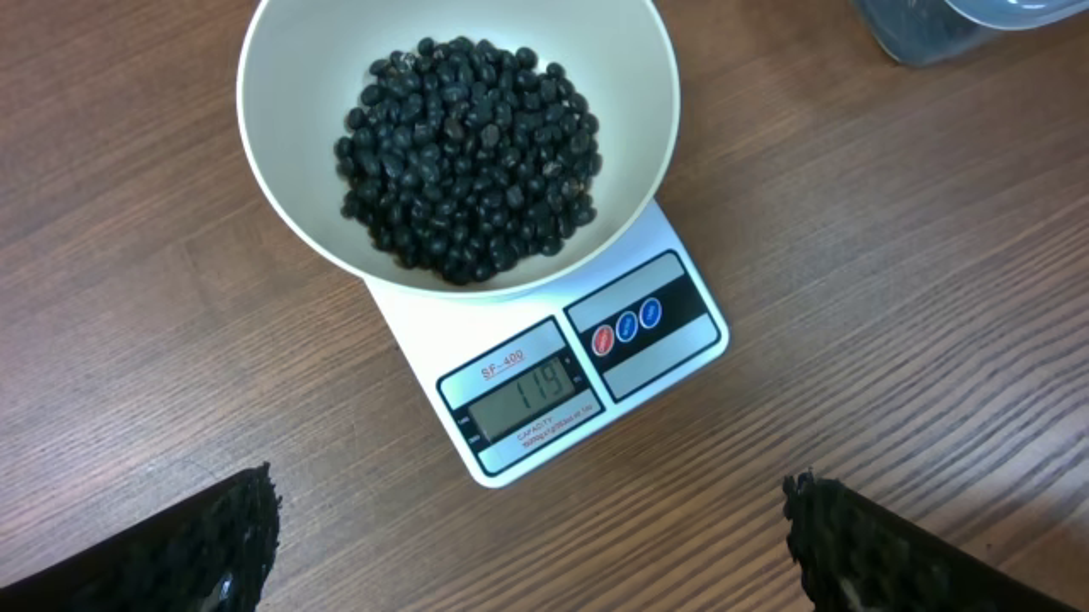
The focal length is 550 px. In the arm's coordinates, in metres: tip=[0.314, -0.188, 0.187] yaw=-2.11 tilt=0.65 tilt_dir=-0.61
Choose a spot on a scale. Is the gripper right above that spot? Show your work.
Scale: at (531, 395)
Spot straight below the gripper: (524, 443)
Gap right in the picture ≈ 0.004 m
Gap up in the picture ≈ 0.023 m
Picture right, in the arm's axes = (cos(yaw), sin(yaw)) = (cos(-2.11), sin(-2.11)) = (-0.513, -0.858)
Picture up, in the arm's axes = (-sin(yaw), cos(yaw)) = (0.858, -0.513)
Move = gap right * picture right + gap up * picture up = 0.004 * (-0.513, -0.858) + 0.023 * (0.858, -0.513) = (0.018, -0.015) m
Target = tip + move = (0.314, -0.188) + (0.018, -0.015) = (0.332, -0.203) m
Distance to move = sqrt(0.018^2 + (-0.015)^2) = 0.023 m
Lined up (within 0.02 m)? 0.023 >= 0.02, so no
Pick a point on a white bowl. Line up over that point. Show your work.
White bowl: at (281, 170)
Spot straight below the gripper: (524, 443)
Gap right in the picture ≈ -0.097 m
Gap up in the picture ≈ 0.106 m
Picture right, in the arm's axes = (cos(yaw), sin(yaw)) = (cos(-2.11), sin(-2.11)) = (-0.513, -0.858)
Picture up, in the arm's axes = (-sin(yaw), cos(yaw)) = (0.858, -0.513)
Move = gap right * picture right + gap up * picture up = -0.097 * (-0.513, -0.858) + 0.106 * (0.858, -0.513) = (0.141, 0.029) m
Target = tip + move = (0.314, -0.188) + (0.141, 0.029) = (0.455, -0.159) m
Distance to move = sqrt(0.141^2 + 0.029^2) = 0.144 m
Lined up already (within 0.02 m)? 0.144 >= 0.02, so no
